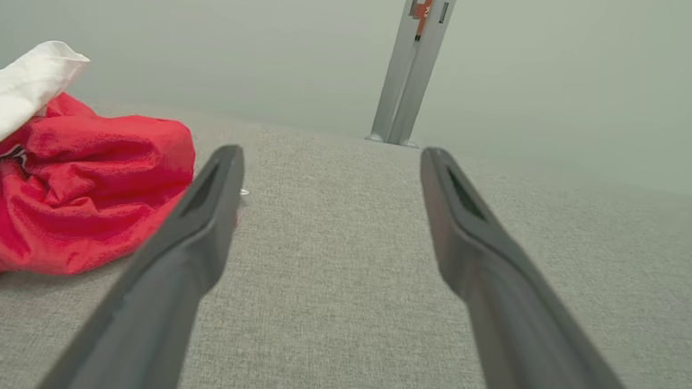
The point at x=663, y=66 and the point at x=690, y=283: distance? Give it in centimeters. 56.9
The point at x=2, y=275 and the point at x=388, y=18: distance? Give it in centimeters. 64.4
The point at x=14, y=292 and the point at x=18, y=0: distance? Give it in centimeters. 66.3
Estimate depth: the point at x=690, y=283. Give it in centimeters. 40.7
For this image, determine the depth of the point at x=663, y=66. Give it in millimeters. 798
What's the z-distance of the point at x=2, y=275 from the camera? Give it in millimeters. 252
